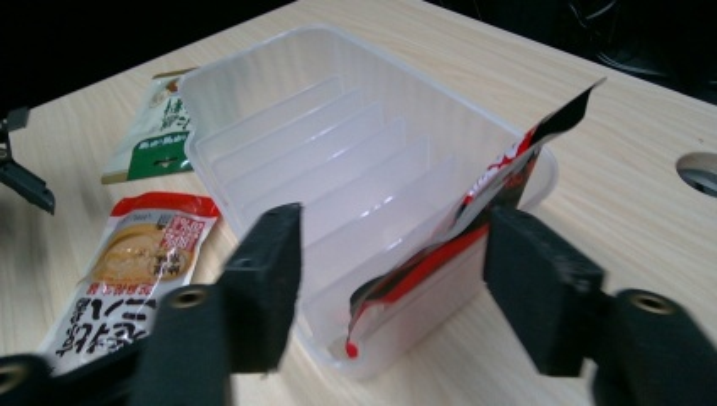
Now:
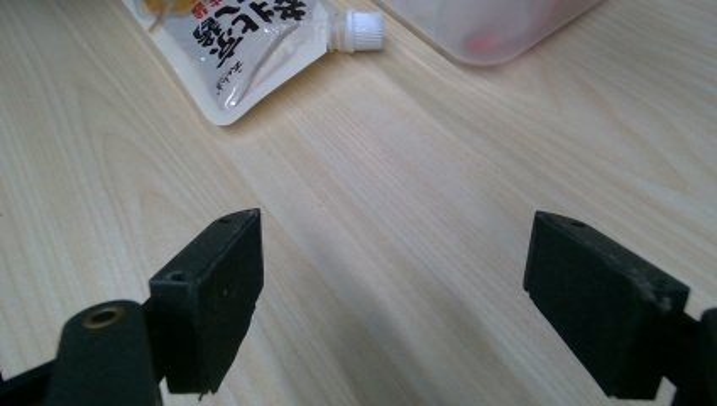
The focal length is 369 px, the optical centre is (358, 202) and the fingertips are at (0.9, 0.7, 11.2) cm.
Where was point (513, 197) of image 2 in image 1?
out of view
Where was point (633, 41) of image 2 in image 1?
[494, 342]
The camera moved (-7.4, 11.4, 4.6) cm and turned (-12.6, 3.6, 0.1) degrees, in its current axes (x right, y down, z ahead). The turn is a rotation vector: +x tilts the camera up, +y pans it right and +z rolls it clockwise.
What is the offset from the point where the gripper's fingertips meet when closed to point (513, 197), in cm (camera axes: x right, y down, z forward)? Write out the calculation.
Same point in image 1: out of view, so can't triangulate
Estimated depth: about 14.8 cm
Right of the camera = (x - centre x) * depth / focal length = (513 - 358) * 14.8 / 369 = 6.2 cm
Down from the camera = (y - centre y) * depth / focal length = (197 - 202) * 14.8 / 369 = -0.2 cm
From the fingertips = (right, down, depth) - fingertips = (6.2, -0.2, 14.8) - (0.9, 0.7, 11.2) = (5.3, -0.9, 3.6) cm
Between the fingers? no
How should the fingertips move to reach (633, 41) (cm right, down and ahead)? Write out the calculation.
Same point in image 1: (494, 342)
Lens distortion: small
With the camera's turn undone = (494, 342) rotated by (12.6, -3.6, -0.1) degrees = (462, 253)
Disparity in y = 253 - 41 = 212 px
Pixels from centre = 253 - 202 = 51 px
Depth = (focal length * move down - pixels from centre * move ahead) / disparity = (369 * 11.4 - 51 * 4.6) / 212 = (4206.6 - 234.6) / 212 = 3972 / 212 = 18.7 cm
Right of the camera: about 14.1 cm
Down from the camera: about -8.3 cm
From the fingertips = (right, down, depth) - fingertips = (14.1, -8.3, 18.7) - (0.9, 0.7, 11.2) = (13.2, -9.0, 7.5) cm
Between the fingers? no
